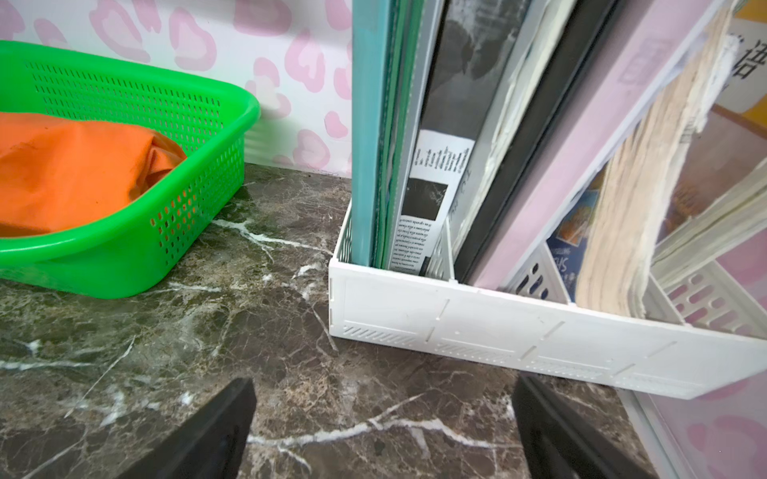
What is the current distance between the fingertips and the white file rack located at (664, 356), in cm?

Approx. 23.7 cm

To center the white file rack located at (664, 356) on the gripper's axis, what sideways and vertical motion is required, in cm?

21.0 cm to the right and 7.4 cm down

